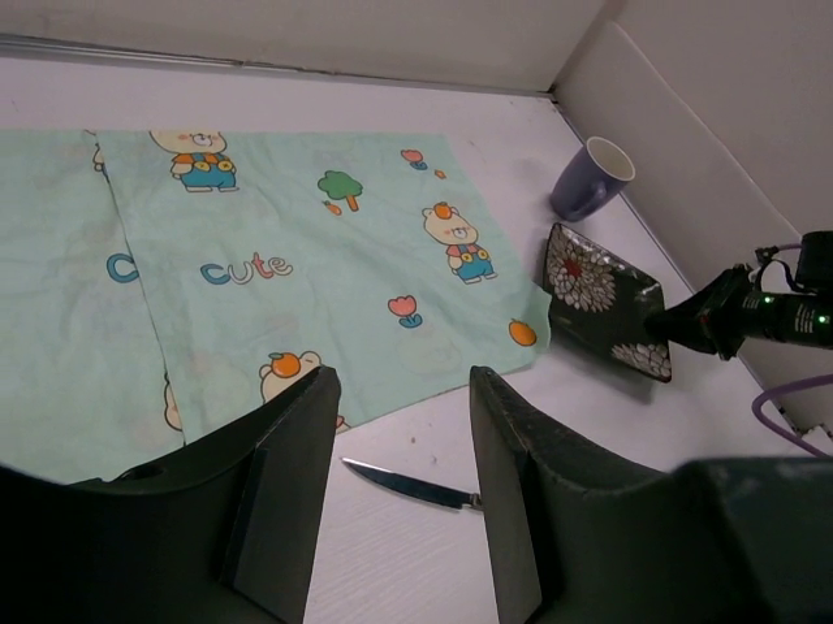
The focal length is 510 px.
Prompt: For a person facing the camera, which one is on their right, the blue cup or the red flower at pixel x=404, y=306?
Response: the red flower

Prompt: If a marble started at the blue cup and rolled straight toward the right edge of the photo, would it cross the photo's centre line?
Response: no

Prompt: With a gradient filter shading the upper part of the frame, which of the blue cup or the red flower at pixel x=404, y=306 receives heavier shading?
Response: the blue cup

